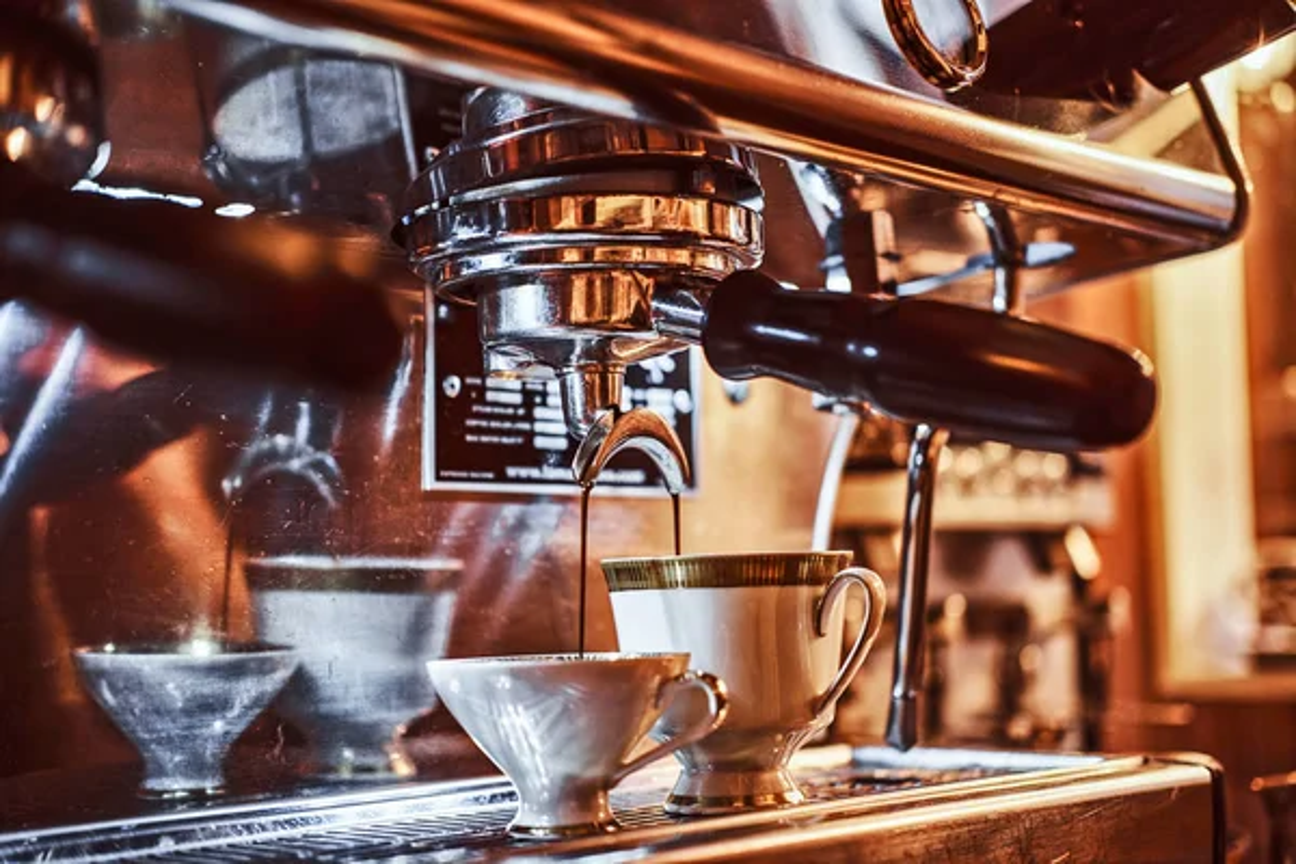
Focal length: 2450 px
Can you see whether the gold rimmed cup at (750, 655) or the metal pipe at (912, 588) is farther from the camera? The metal pipe.
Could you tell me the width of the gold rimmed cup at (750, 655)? Approximately 76 millimetres.
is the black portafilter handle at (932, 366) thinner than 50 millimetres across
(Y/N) Y.
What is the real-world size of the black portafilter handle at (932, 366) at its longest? Approximately 119 millimetres.
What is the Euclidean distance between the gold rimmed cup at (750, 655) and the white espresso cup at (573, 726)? Approximately 80 millimetres.
